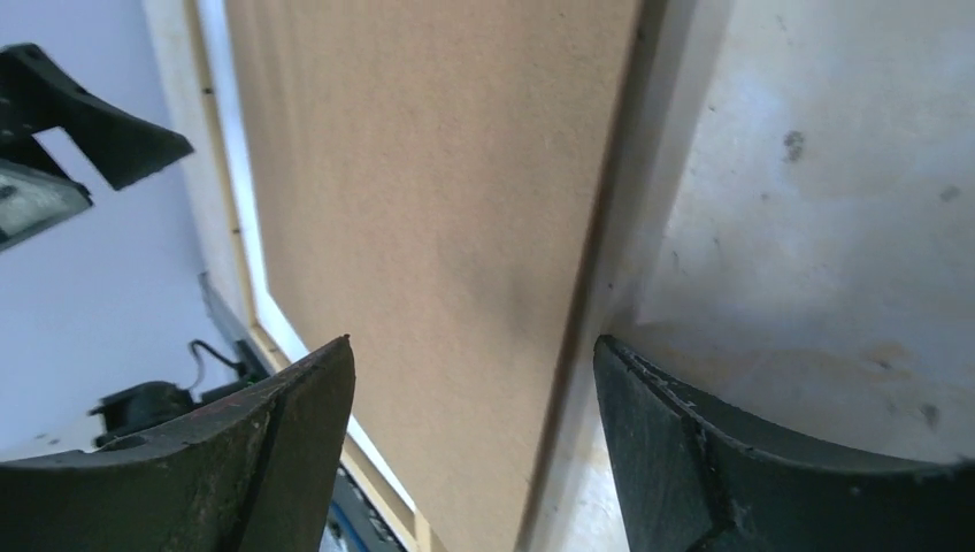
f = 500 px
the brown board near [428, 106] lateral side relative to the gripper	left
gripper advance to level with the brown board	8.1 centimetres
